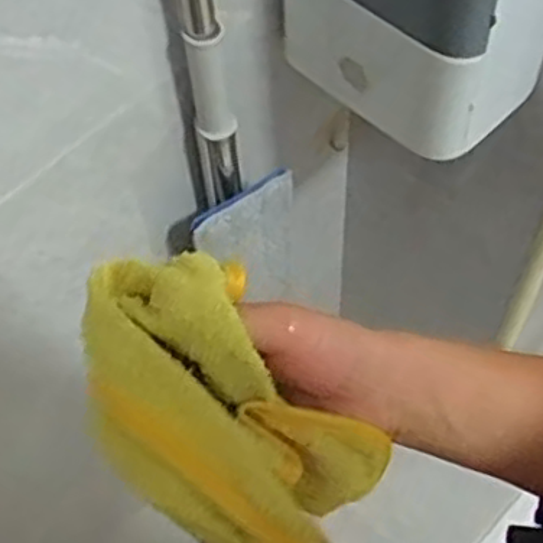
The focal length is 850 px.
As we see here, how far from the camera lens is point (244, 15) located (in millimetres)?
753

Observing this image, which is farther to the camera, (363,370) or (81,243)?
(81,243)

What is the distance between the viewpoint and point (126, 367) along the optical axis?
35.1 centimetres

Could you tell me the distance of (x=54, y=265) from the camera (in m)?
0.773

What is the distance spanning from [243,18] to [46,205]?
0.795 ft

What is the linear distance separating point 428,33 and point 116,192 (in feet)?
1.065

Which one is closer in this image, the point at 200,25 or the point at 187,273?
the point at 187,273

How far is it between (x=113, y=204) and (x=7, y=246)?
0.125 m

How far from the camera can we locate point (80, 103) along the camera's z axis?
68.2cm

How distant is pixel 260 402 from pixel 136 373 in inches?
2.09

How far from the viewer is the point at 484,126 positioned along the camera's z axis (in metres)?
0.712

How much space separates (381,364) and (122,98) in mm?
422

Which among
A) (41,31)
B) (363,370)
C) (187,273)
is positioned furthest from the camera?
(41,31)

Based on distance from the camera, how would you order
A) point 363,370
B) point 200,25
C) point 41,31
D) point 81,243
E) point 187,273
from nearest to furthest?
point 187,273 → point 363,370 → point 41,31 → point 200,25 → point 81,243

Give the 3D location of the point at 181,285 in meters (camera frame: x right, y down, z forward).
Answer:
(-0.036, 0.005, 0.337)

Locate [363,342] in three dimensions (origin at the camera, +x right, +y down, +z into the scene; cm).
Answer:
(4.0, 3.1, 38.1)

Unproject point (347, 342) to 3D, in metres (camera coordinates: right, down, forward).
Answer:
(0.033, 0.031, 0.375)

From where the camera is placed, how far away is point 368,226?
115.3 centimetres

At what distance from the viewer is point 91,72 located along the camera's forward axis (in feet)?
2.189

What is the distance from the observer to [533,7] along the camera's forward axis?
63.6 cm

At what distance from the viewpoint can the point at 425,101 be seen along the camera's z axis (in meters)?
0.701

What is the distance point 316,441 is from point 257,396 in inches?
1.47
